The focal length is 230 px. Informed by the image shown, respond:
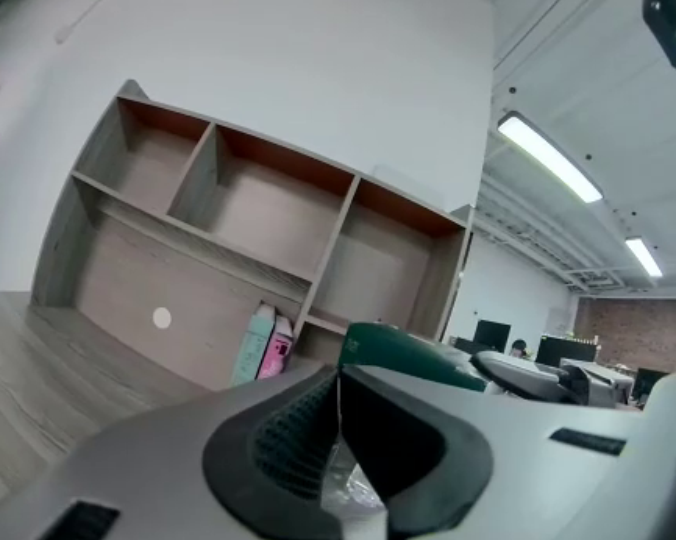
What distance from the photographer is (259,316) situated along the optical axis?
353 millimetres

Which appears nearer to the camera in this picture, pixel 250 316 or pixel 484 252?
pixel 250 316

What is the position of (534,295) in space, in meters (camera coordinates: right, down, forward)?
(3.487, 0.502, 3.479)

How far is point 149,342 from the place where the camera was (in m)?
0.466

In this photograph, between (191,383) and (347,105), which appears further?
(347,105)

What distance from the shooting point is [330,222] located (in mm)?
536

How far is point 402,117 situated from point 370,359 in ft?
2.113

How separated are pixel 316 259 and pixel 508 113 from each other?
1686 mm

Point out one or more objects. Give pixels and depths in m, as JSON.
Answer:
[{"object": "green pack", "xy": [408, 347], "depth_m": 0.211}]

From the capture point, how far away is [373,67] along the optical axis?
0.574 m

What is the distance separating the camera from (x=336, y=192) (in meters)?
0.525

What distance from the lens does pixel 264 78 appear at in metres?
0.526

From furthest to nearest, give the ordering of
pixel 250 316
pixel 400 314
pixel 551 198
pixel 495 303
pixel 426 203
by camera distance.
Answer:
pixel 495 303 → pixel 551 198 → pixel 400 314 → pixel 250 316 → pixel 426 203

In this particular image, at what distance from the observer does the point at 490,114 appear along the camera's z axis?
1594mm

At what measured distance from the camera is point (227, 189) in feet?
1.664

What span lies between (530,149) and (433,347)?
6.224ft

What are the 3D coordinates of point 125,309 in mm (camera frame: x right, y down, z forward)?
(-517, 104, 460)

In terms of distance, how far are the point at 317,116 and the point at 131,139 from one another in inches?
20.03
